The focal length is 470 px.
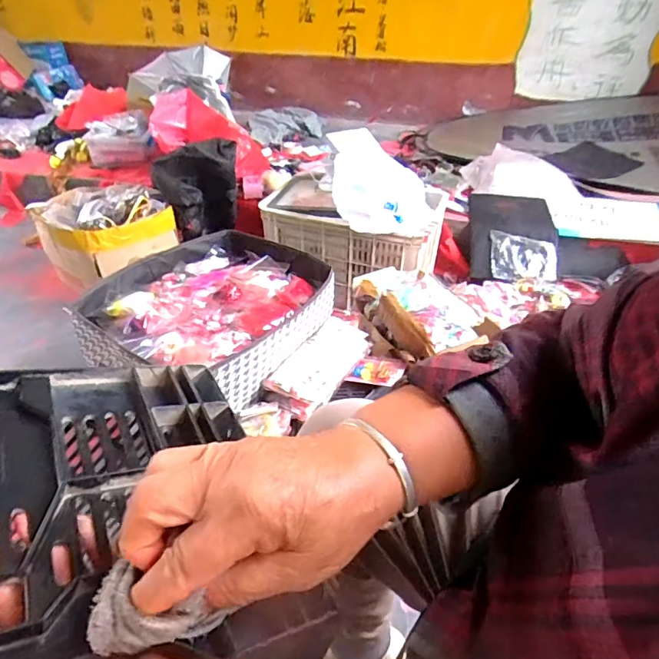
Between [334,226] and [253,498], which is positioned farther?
[334,226]

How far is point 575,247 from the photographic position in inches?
59.64

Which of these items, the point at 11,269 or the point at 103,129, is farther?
the point at 103,129

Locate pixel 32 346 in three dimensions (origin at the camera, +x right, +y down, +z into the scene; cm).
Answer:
(-88.0, 4.9, 139.0)

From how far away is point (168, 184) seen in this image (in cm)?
145.7

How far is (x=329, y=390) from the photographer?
837mm

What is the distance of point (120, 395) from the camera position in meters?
0.349

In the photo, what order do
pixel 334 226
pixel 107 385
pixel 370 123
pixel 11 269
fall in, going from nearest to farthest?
pixel 107 385, pixel 334 226, pixel 11 269, pixel 370 123

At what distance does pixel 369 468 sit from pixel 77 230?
1318mm

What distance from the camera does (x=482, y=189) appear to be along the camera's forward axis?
173.9 cm

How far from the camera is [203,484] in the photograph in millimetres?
211

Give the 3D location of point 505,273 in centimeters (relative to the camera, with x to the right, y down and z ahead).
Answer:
(56.3, -18.0, 149.7)

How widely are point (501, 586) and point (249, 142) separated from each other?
1810 mm

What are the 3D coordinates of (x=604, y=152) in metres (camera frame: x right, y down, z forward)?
(1.177, -0.757, 2.002)

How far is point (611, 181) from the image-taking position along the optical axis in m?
1.857

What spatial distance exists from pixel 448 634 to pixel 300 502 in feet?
0.737

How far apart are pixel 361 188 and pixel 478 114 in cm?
155.4

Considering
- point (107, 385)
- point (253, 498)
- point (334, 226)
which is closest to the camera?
point (253, 498)

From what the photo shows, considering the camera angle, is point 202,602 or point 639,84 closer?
point 202,602

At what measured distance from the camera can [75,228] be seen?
130.6 cm

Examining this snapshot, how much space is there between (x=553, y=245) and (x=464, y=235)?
0.941 ft

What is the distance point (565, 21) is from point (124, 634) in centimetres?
261.9

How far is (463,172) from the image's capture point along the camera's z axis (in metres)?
1.777
